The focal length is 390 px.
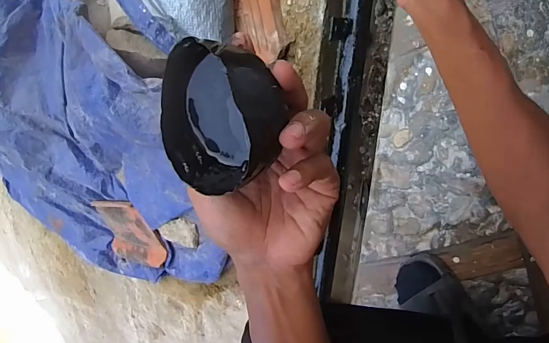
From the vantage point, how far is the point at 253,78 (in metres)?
0.207

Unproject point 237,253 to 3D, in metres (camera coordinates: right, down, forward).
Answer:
(-0.027, 0.058, 0.268)

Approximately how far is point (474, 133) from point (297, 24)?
1.353ft

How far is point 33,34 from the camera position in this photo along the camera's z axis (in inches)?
27.09

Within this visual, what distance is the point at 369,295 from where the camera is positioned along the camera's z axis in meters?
0.726

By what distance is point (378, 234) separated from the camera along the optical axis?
67.1cm

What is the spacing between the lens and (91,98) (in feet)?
2.186

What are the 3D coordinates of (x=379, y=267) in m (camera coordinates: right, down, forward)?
(0.186, 0.182, 0.692)

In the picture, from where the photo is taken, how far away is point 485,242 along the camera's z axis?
568 mm

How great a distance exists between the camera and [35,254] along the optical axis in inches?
61.91

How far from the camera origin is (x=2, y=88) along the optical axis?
0.734 metres

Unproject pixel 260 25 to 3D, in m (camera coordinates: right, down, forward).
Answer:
(-0.028, -0.244, 0.627)

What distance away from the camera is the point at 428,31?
0.916 feet

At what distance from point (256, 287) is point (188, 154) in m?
0.109
